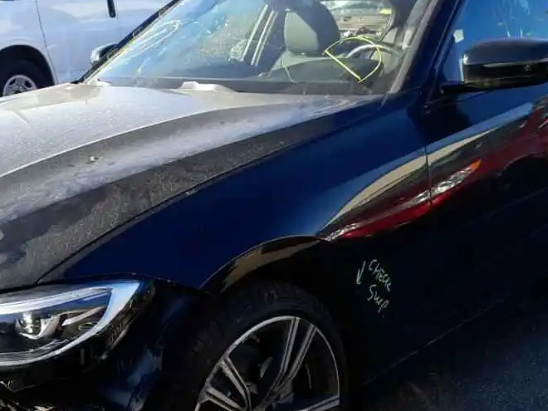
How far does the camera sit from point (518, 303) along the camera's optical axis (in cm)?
376

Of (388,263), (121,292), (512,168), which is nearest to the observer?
(121,292)

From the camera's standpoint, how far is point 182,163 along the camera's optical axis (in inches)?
97.5

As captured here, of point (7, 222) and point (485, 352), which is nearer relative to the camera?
point (7, 222)

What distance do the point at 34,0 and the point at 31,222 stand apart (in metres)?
7.87

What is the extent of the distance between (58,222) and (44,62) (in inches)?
311

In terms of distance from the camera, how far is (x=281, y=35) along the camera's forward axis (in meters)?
3.50

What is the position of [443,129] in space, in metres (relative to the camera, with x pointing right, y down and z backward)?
(0.56, -0.25, -3.06)

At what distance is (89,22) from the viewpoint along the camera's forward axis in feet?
32.7

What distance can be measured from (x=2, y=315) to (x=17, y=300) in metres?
0.05

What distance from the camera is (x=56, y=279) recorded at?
6.60 ft

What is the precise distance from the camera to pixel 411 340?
2.97 metres

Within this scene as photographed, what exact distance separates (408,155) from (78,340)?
1.33 meters

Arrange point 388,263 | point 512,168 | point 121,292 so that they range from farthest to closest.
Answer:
point 512,168
point 388,263
point 121,292

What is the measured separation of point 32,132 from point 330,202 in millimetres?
1032

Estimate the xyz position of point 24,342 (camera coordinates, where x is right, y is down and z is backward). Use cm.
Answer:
(-55, 30, -196)

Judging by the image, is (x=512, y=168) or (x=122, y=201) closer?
(x=122, y=201)

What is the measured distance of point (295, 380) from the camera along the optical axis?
263cm

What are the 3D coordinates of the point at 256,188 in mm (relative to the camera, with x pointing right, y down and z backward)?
(-48, -44, -2428)

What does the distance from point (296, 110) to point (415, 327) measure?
0.80 metres

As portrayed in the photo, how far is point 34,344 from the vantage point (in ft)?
6.44

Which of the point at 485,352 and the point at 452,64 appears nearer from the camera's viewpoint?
the point at 452,64

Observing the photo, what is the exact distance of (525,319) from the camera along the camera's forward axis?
429 centimetres
